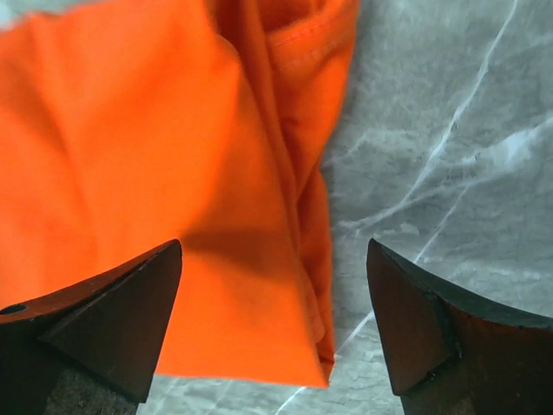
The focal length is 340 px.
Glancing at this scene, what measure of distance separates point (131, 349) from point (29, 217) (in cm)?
14.8

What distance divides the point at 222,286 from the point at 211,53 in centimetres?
10.4

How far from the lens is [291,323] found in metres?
0.168

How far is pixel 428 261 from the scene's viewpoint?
0.167 metres

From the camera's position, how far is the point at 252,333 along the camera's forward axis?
0.176 meters

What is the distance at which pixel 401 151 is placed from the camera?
15.2 centimetres

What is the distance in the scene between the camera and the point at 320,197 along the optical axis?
16.3 cm

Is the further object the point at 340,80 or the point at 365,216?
the point at 365,216

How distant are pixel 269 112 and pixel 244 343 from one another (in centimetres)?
11.9

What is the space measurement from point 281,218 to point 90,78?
0.104 meters

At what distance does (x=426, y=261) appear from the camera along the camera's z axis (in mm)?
167

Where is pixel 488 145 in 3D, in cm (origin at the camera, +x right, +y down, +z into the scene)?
(8.9, -2.6, 14.0)

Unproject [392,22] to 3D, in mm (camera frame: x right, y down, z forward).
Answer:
(46, -74, 135)

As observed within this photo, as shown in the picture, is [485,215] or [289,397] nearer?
[485,215]

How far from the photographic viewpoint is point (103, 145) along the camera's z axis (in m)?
0.161

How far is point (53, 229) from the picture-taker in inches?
7.98

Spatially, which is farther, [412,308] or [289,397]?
[289,397]

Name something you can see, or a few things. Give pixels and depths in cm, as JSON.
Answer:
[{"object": "orange t-shirt", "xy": [129, 147], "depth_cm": 15.8}]
